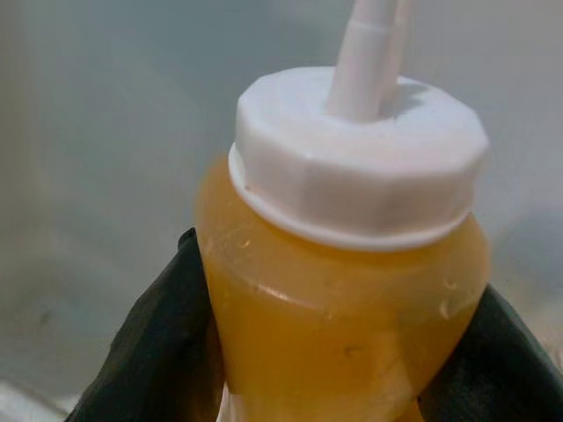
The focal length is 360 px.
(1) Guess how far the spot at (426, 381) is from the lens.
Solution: approx. 2.5in
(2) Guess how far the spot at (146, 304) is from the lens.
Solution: approx. 2.4in
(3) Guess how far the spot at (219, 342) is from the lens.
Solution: approx. 2.5in
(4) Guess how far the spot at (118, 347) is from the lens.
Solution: approx. 2.3in
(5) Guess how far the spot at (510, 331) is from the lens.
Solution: approx. 2.3in
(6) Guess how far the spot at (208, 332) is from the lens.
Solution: approx. 2.4in
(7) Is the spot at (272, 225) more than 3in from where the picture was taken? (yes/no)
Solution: no
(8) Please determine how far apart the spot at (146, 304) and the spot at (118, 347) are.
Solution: approx. 0.3in
